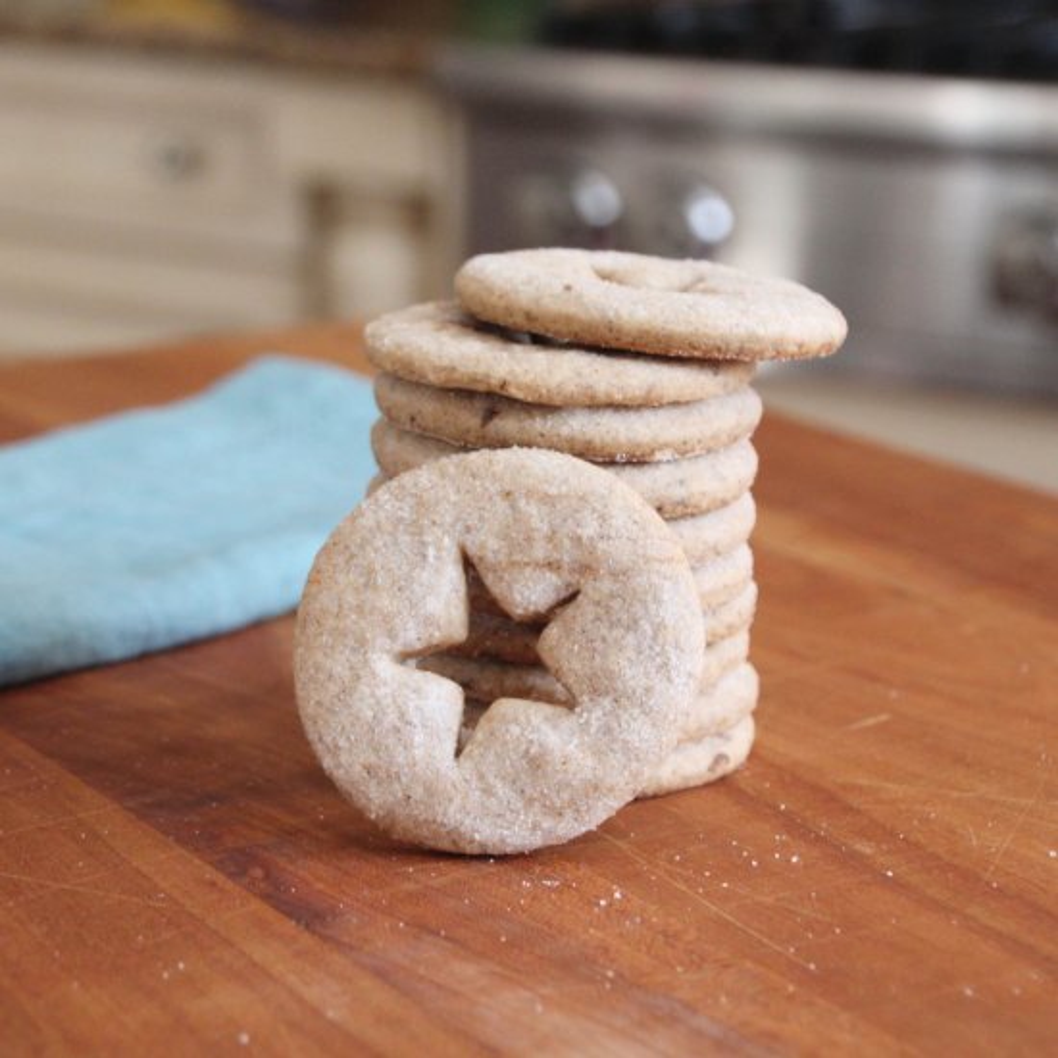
is the stack of cookies thinner than 20 centimetres across
Answer yes or no.
Answer:
Yes.
Let me know the depth of the stack of cookies. Give it in cm. Answer in a sentence.
Answer:
The estimated depth of the stack of cookies from the camera is 46.4 centimetres.
What's the biggest dimension of the top cookie located at column 649, row 304, in cm? Answer in a sentence.
Answer:
The actual length of the top cookie located at column 649, row 304 is close to 6.8 centimetres.
Would the round sugar cookie located at column 529, row 574 go between two walls 11 centimetres apart? Answer yes or no.
Answer:
Yes.
